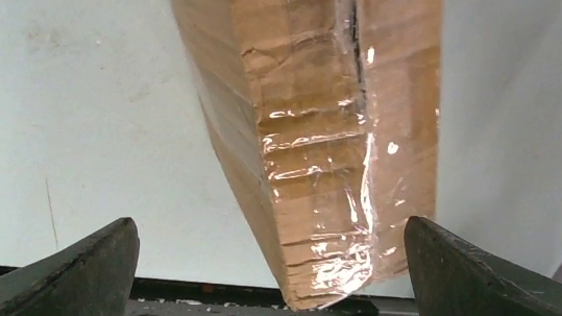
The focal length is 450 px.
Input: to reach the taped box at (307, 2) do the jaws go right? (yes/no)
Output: yes
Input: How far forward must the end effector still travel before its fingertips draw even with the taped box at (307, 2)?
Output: About 0.043 meters along the axis.
